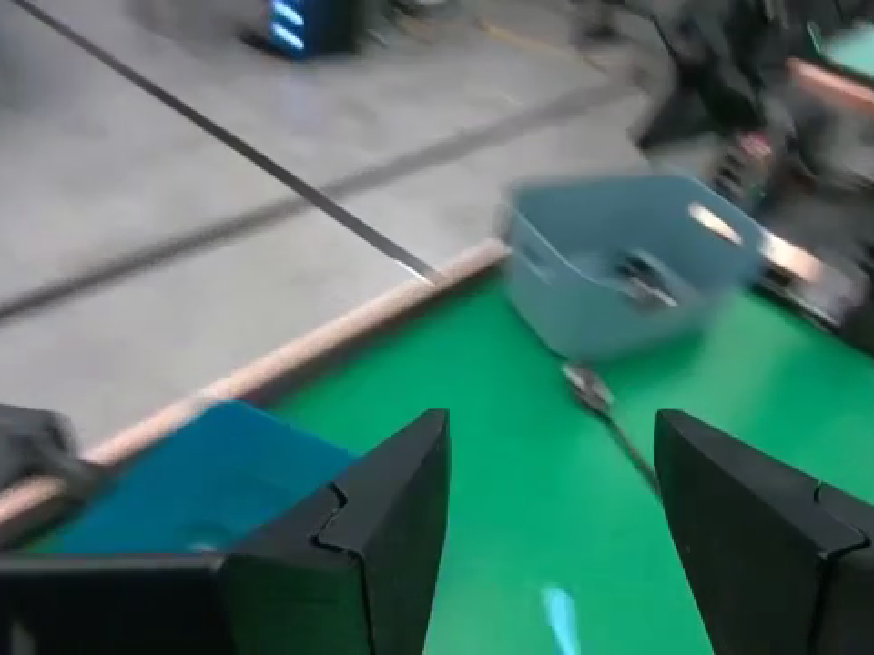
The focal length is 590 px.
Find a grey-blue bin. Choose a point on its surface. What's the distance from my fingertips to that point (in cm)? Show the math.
Where the fingertips would meet: pixel (554, 436), depth ≈ 11.0 cm
Grey-blue bin: pixel (589, 219), depth ≈ 70.0 cm
Forward = object depth - fingertip depth = 70.0 - 11.0 = 59.0 cm
Right of the fingertips ≈ 9.6 cm
Down from the fingertips ≈ -15.4 cm
Straight-line distance = sqrt(forward^2 + right^2 + down^2) = sqrt(59.0^2 + 9.6^2 + (-15.4)^2) = 61.7 cm
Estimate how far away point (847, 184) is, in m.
2.758
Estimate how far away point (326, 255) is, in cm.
195.7
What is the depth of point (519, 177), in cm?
258.4
